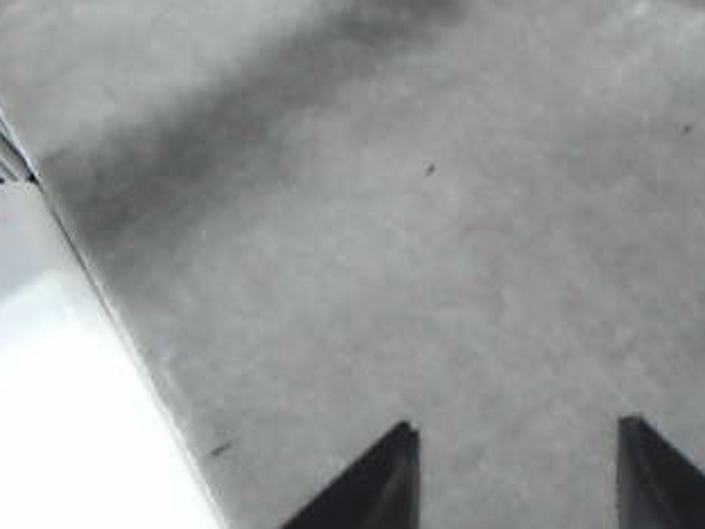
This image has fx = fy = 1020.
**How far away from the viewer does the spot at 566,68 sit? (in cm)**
49 centimeters

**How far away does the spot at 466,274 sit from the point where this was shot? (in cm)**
44 centimeters

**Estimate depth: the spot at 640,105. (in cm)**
46 centimeters

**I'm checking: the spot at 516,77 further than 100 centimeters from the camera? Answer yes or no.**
no

